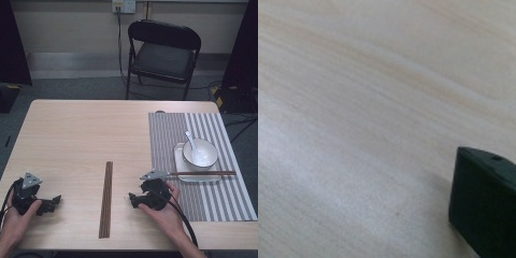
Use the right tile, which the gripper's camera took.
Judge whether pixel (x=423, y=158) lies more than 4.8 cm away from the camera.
yes
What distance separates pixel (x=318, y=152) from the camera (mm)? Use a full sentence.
Looking through the camera, pixel (x=318, y=152) is about 114 mm away.
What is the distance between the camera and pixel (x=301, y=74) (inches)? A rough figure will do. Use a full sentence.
The depth of pixel (x=301, y=74) is 5 in.
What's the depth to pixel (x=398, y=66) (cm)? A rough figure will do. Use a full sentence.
The distance from the camera to pixel (x=398, y=66) is 14 cm.
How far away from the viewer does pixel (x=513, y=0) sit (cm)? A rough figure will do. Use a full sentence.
Pixel (x=513, y=0) appears at a camera distance of 16 cm.
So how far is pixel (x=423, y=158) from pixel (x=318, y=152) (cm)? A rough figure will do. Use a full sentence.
As the crow flies, pixel (x=423, y=158) to pixel (x=318, y=152) is 3 cm.
